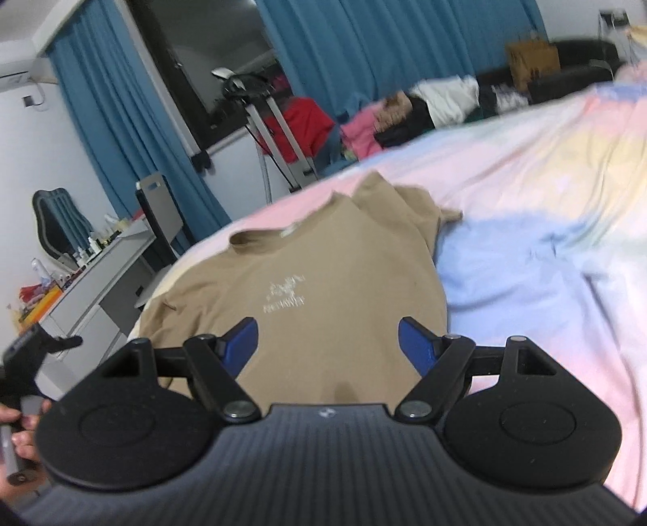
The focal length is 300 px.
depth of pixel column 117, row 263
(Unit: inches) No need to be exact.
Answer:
48 inches
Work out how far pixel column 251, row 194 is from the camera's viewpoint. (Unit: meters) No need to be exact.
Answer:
1.78 meters
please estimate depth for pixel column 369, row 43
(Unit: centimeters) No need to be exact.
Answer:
129 centimeters
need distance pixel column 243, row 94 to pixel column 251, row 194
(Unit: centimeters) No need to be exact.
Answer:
85 centimeters
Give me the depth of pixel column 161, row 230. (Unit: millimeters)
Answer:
1254 millimeters
